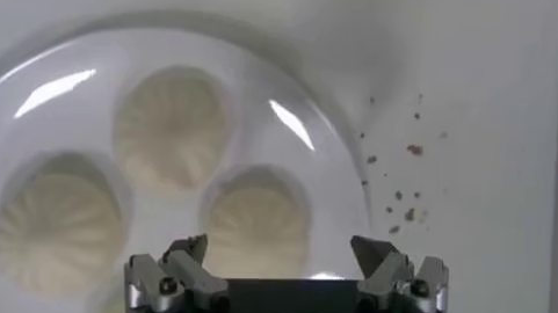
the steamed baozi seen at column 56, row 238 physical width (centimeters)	8.2
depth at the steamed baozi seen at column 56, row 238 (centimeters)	26.3
